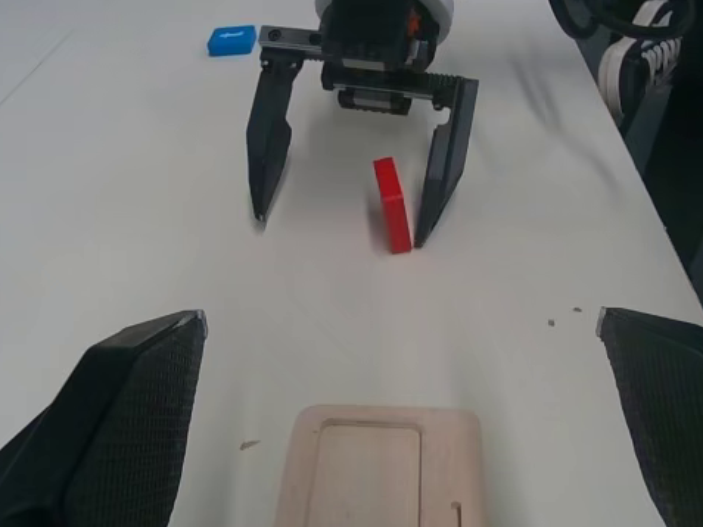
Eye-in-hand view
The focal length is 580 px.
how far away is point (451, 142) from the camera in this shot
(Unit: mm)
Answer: ~254 mm
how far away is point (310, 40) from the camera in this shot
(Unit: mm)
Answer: ~256 mm
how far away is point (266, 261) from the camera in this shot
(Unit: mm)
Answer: ~256 mm
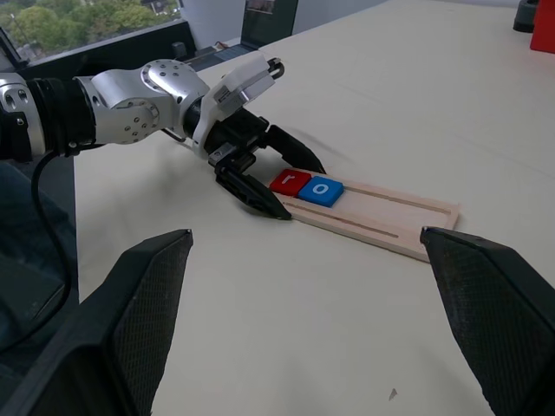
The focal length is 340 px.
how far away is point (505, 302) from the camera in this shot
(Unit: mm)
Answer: ~67 mm
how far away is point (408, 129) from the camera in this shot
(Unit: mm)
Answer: ~381 mm
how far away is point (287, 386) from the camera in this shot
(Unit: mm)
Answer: ~195 mm
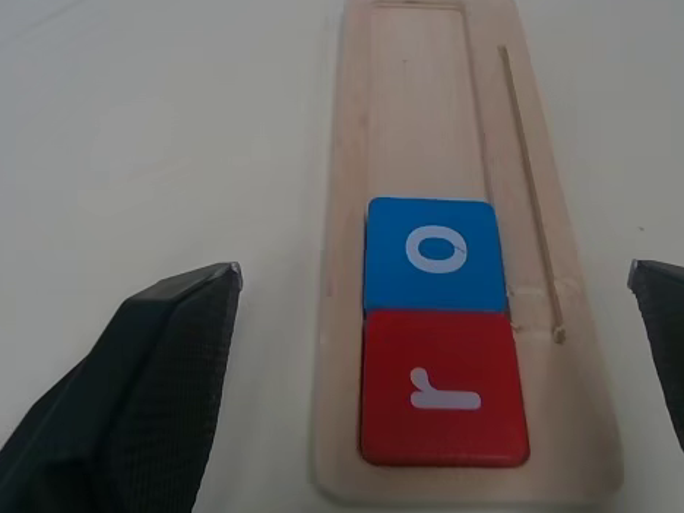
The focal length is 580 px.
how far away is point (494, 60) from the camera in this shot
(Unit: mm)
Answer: ~175 mm
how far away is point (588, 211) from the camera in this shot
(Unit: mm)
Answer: ~140 mm
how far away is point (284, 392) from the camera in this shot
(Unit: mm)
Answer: ~117 mm
